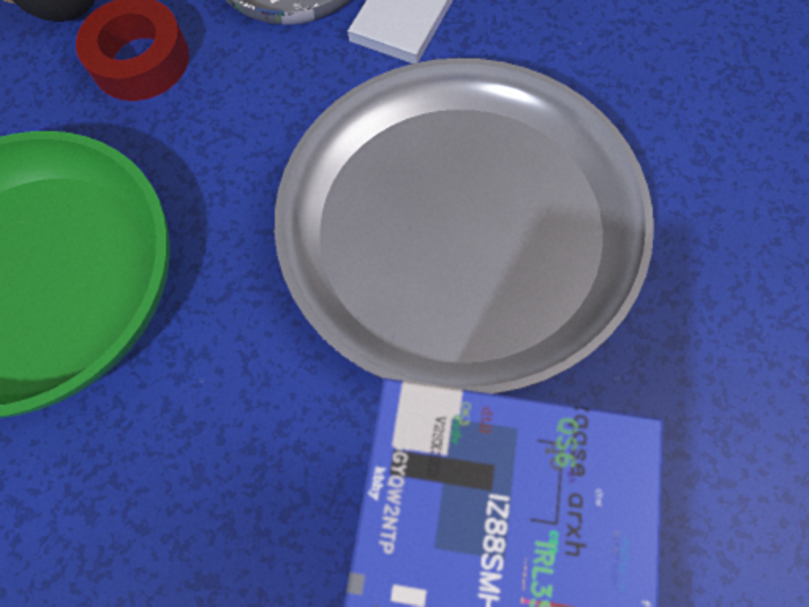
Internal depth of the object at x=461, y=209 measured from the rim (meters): 0.017
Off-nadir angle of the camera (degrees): 21
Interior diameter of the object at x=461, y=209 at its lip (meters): 0.170
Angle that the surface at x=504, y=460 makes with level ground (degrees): 0
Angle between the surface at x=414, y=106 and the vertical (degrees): 62
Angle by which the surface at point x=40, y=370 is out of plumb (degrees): 90
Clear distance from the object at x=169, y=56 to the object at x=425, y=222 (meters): 0.094
